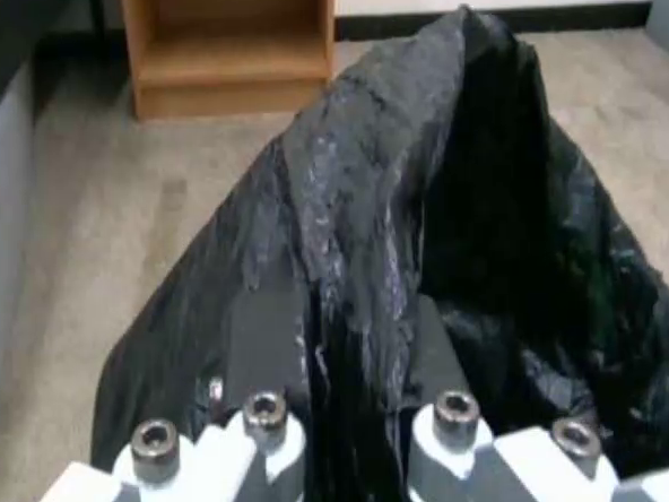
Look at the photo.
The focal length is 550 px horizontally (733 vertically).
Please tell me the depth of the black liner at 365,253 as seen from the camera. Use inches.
5 inches.

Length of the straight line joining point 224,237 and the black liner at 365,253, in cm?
5 centimetres.

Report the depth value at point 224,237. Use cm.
15 centimetres.

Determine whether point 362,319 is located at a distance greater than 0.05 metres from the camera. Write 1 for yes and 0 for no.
1

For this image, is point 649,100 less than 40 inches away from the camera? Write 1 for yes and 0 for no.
0

